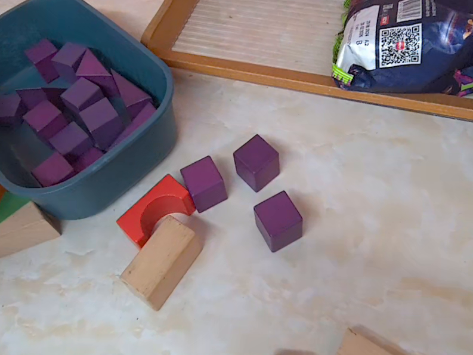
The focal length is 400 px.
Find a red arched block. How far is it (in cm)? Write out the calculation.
Position in the image: (167, 199)
Edge pixels: (130, 238), (185, 189)
Size in pixels = √((185 − 130)² + (238 − 189)²) = 74 px
True size ≈ 5.7 cm
Distance from the camera = focal length × true size / size in pixels = 400 × 5.7 / 74 = 30.8 cm
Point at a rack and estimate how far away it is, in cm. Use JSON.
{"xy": [231, 3], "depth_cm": 50.7}
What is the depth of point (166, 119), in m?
0.345
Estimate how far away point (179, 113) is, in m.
0.420
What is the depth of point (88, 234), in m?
0.356
